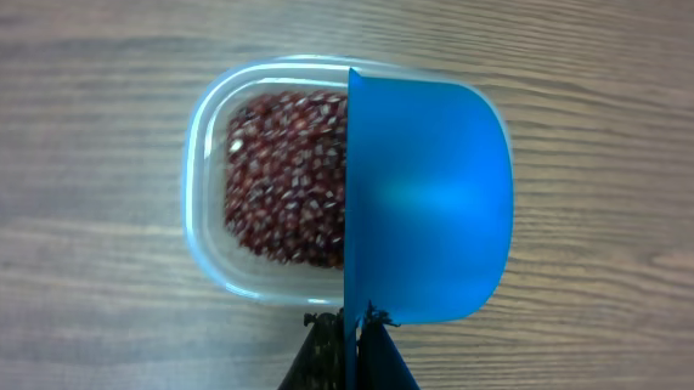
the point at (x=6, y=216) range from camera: 24 cm
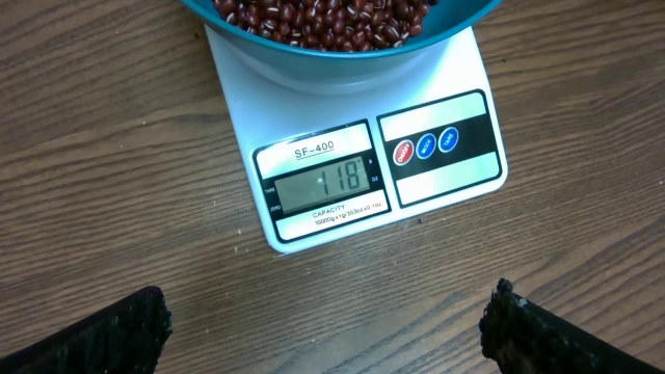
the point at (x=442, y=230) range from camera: 22 cm
